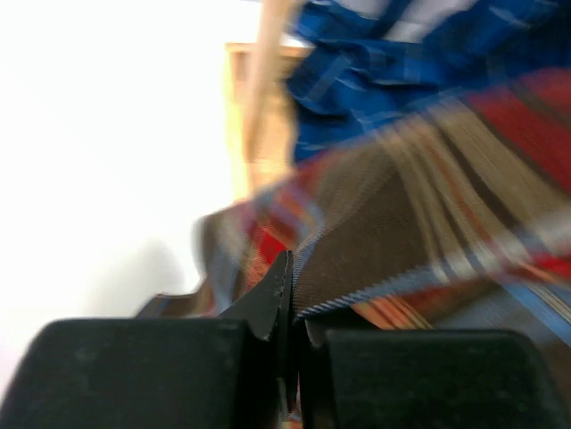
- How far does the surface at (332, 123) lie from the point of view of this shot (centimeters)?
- about 43.9cm
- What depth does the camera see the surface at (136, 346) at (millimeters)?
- about 33mm
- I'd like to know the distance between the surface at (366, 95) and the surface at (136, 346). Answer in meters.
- about 0.459m
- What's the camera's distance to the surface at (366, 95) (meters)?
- about 0.446m
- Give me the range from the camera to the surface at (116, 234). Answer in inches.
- about 13.9in
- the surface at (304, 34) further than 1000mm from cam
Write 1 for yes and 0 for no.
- 0
